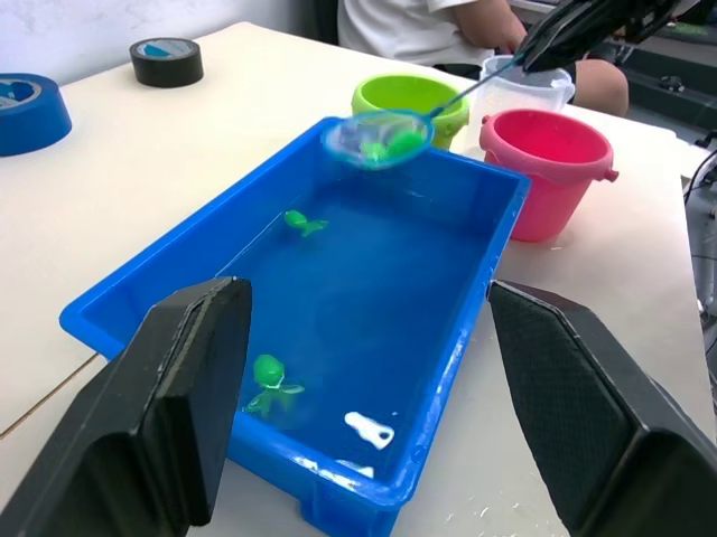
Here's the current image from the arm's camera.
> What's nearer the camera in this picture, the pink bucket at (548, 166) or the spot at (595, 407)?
the spot at (595, 407)
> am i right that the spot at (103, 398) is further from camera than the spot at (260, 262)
no
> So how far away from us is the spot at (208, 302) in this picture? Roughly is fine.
approx. 0.07 m
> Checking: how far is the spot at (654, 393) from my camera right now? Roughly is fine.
approx. 0.06 m
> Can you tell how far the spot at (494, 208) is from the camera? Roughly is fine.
approx. 0.35 m
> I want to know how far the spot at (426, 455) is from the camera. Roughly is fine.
approx. 0.17 m
